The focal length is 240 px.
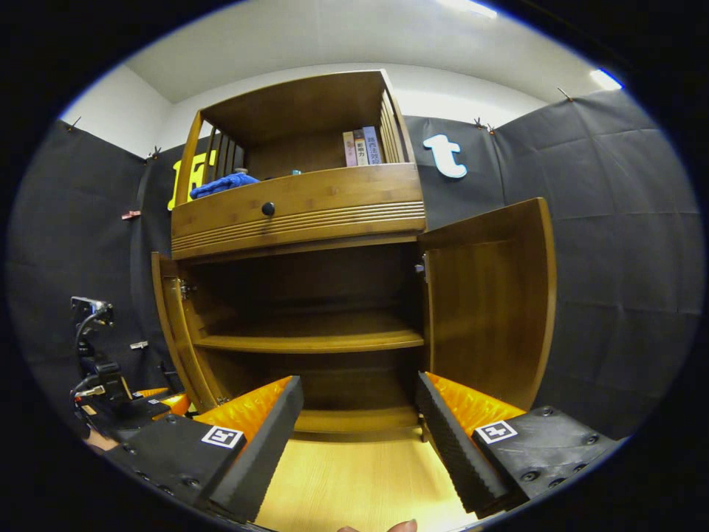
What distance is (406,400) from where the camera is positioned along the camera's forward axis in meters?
0.586

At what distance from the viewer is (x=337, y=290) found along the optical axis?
846 millimetres

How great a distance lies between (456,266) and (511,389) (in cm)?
18.7

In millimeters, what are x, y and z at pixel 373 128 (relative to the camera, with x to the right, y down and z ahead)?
(61, -506, 649)

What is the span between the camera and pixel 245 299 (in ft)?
2.618

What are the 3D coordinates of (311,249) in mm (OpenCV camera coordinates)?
(-81, -35, 435)

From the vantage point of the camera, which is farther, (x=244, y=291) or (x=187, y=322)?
(x=244, y=291)

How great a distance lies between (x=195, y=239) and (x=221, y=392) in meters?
0.461

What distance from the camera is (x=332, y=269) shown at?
847 millimetres

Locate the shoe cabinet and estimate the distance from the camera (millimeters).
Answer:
[298,203], 425 millimeters

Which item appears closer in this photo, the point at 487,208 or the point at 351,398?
the point at 351,398

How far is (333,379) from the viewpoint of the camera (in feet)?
2.499

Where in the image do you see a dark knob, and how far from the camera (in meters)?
(267, 209), 0.407 meters

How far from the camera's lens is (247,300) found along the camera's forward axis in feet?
2.659

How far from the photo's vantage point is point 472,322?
25.8cm

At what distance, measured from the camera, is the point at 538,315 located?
140mm

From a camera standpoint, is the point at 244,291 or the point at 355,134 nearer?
the point at 355,134

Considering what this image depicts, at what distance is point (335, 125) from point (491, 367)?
3.073ft

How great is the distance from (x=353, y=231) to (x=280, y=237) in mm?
137
